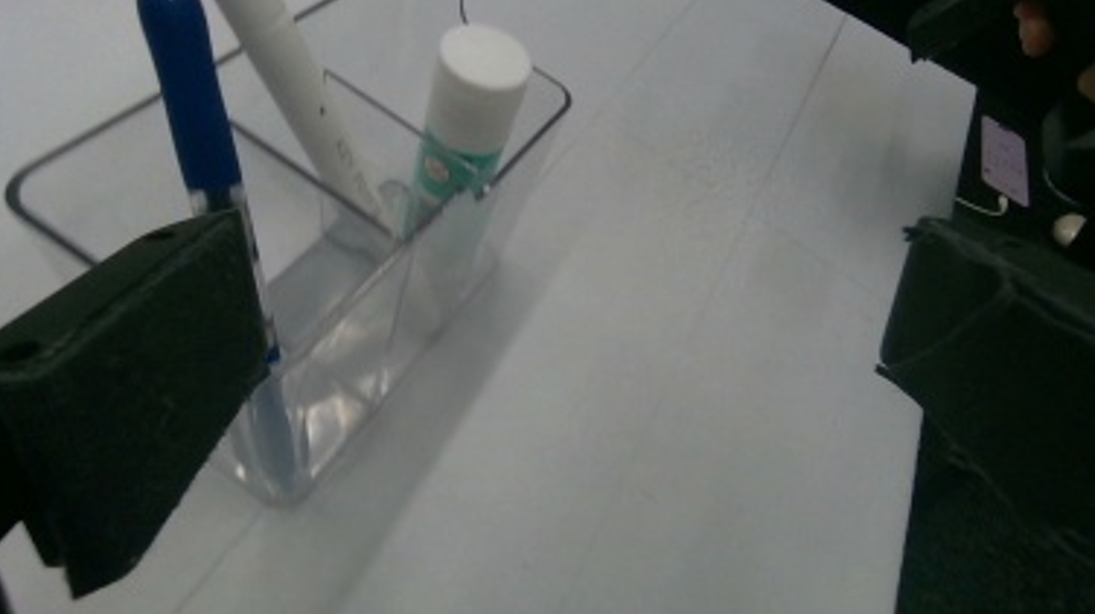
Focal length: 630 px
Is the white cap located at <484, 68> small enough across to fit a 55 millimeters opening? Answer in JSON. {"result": true}
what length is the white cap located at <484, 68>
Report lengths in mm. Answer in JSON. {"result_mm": 34}
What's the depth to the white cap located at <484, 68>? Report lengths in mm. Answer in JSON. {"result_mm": 168}
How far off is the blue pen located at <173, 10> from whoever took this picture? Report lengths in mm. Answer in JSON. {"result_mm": 116}
